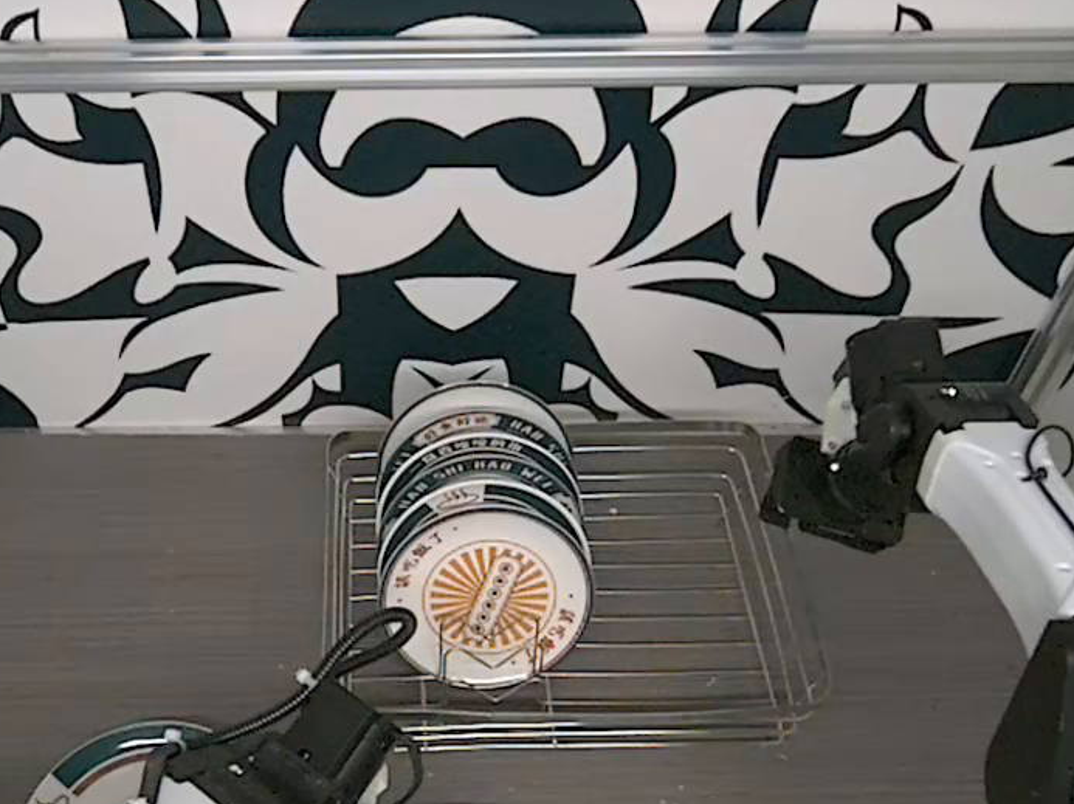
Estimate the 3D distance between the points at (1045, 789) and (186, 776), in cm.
43.4
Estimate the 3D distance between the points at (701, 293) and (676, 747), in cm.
45.7
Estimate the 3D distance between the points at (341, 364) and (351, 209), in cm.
18.2
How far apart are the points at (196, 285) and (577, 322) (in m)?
0.377
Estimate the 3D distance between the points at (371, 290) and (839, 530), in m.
0.499
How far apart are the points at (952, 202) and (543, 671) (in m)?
0.571
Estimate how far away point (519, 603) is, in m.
0.989
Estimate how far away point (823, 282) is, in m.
1.145
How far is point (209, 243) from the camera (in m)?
1.097
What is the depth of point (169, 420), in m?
1.265
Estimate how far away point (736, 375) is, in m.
1.229
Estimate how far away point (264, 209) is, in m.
1.073
